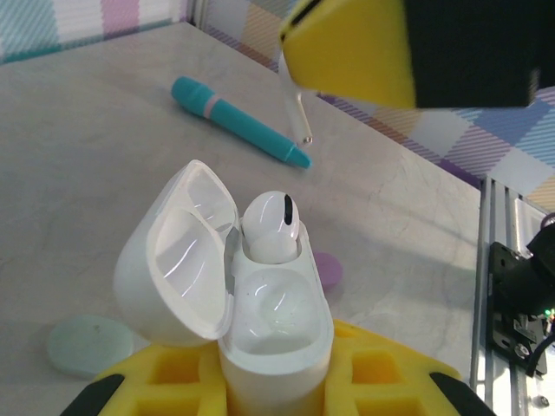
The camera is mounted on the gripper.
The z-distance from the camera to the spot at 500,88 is 3.5in.
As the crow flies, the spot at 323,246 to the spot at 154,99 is 13.3in.
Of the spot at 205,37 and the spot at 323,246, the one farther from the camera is the spot at 205,37.
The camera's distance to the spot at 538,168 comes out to 25.3in.
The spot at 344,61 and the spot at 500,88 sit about 1.6in from each other.
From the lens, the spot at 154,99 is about 20.4in away.
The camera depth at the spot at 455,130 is 26.6in.
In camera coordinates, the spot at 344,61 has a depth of 3.6in.
